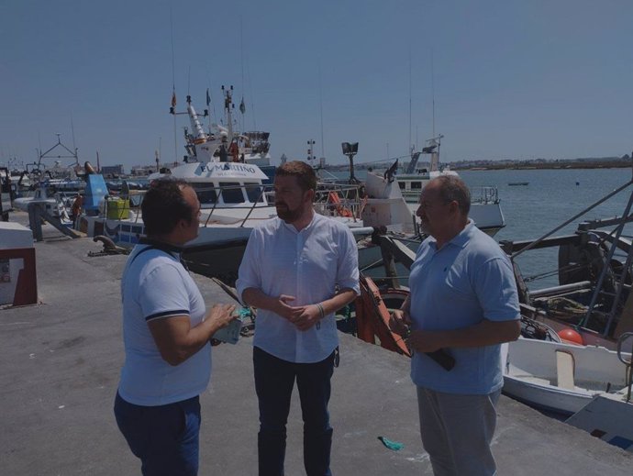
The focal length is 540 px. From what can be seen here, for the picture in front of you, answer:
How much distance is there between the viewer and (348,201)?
541 inches

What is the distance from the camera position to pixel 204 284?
7461 mm

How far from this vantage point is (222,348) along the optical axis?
473 cm

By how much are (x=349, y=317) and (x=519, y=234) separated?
21.9 metres

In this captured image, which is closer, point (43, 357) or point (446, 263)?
point (446, 263)

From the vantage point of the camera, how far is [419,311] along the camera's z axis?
2.31m

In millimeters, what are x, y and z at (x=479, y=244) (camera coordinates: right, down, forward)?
(650, 26, 2137)

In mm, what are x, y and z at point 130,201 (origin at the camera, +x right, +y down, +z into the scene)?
(-5673, -1121, 16359)

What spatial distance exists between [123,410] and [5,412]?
224 centimetres

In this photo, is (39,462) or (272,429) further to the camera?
(39,462)

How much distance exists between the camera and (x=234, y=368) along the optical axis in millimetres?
4270

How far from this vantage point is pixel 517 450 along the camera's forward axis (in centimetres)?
297

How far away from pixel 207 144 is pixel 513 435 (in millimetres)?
14569

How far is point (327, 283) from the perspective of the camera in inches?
102

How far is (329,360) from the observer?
2.59m

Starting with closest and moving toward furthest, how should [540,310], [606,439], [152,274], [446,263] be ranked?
[152,274] < [446,263] < [606,439] < [540,310]

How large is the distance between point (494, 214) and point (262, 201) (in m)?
9.89

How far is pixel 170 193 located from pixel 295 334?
37.0 inches

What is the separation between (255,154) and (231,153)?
2.54m

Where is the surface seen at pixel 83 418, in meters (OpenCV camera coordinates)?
(-1.52, 1.18, 3.49)

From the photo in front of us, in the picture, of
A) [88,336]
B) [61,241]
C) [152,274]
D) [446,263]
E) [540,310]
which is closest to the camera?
[152,274]

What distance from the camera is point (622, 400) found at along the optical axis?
439 cm

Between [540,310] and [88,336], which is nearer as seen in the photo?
[88,336]
